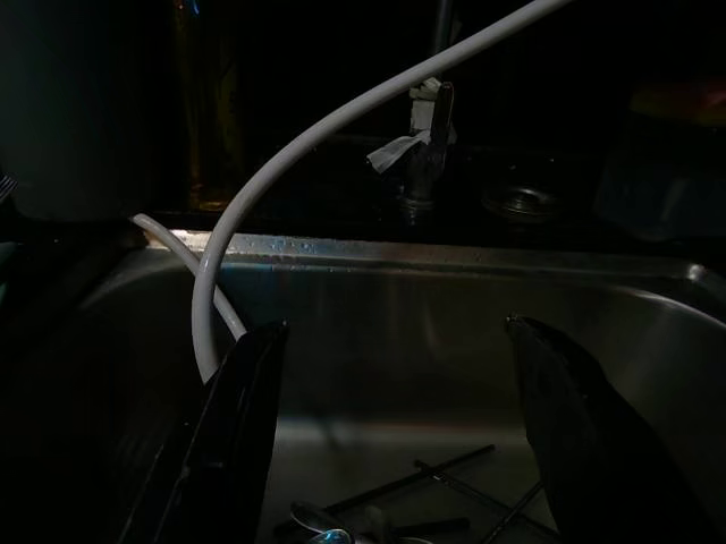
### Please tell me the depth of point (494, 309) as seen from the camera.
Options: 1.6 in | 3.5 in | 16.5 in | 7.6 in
16.5 in

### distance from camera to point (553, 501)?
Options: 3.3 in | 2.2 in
3.3 in

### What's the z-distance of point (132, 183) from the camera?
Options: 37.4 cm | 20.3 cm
37.4 cm

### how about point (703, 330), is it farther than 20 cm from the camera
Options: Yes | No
Yes

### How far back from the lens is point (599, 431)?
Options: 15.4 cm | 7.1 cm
7.1 cm

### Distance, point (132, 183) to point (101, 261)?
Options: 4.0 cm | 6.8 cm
6.8 cm

